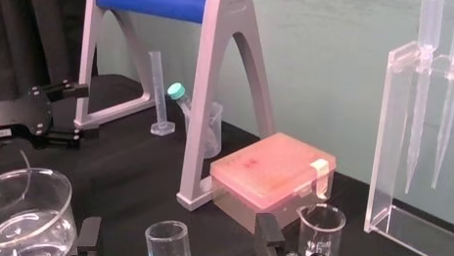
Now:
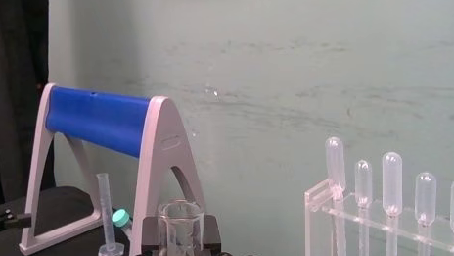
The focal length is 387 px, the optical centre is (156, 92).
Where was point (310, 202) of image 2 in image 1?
[394, 63]
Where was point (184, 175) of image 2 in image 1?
[247, 43]
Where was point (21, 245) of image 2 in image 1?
[75, 121]
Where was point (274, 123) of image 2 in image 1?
[335, 7]
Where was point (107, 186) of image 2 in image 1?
[159, 65]
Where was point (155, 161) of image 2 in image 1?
[219, 24]
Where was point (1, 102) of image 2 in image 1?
out of view
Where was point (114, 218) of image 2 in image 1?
[170, 91]
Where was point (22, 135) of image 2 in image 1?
[68, 24]
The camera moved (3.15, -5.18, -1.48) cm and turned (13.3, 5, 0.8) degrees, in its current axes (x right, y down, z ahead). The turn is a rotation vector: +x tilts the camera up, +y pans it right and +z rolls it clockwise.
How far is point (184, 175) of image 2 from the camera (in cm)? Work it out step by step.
In image 1: (247, 43)
Lens distortion: small
Corrected for the turn = (247, 43) rotated by (-13.3, -5, -0.8) degrees = (212, 132)
Parallax in y = 132 − 175 = -43 px
Pixels from centre = 132 − 92 = 40 px
Depth = (focal length × move down − pixels from centre × move ahead) ÷ parallax = (387 × (-5.18) − 40 × (-1.48)) ÷ (-43) = (-2004.66 − (-59.2)) ÷ (-43) = -1945.46 ÷ (-43) = 45.2 cm
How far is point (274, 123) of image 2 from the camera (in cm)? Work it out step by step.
In image 1: (335, 7)
Lens distortion: small
Corrected for the turn = (335, 7) rotated by (-13.3, -5, -0.8) degrees = (291, 97)
Parallax in y = 97 − 123 = -26 px
Pixels from centre = 97 − 92 = 5 px
Depth = (focal length × move down − pixels from centre × move ahead) ÷ parallax = (387 × (-5.18) − 5 × (-1.48)) ÷ (-26) = (-2004.66 − (-7.4)) ÷ (-26) = -1997.26 ÷ (-26) = 76.8 cm
